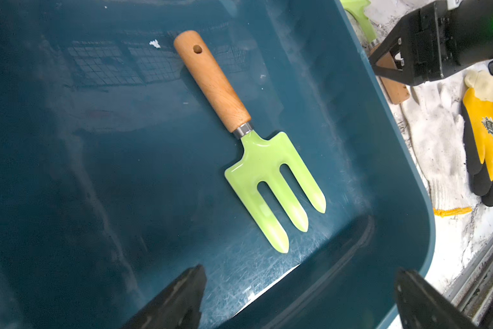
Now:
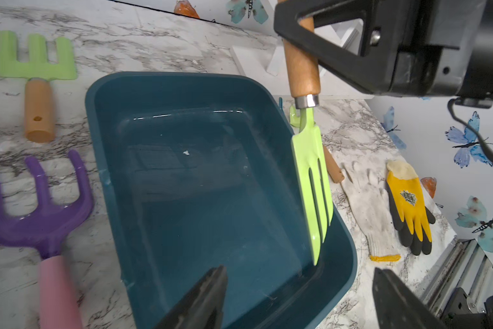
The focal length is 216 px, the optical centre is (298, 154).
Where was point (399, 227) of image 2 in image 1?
[476, 170]
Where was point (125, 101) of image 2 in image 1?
out of view
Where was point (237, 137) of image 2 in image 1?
[244, 21]
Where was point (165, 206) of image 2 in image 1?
[125, 137]
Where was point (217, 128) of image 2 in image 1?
[208, 1]
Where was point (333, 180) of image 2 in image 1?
[390, 100]
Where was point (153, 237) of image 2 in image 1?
[109, 190]
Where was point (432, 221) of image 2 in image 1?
out of view
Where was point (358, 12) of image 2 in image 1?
moved
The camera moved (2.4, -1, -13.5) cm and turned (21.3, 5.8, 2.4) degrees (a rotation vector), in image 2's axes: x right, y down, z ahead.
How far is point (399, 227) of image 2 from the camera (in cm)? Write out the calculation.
In image 1: (476, 170)
Lens distortion: small, but non-square pixels can throw off triangulation
Estimated depth ≈ 47.0 cm
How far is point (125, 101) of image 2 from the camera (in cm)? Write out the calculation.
In image 1: out of view, so can't triangulate
Estimated depth ≈ 29.2 cm
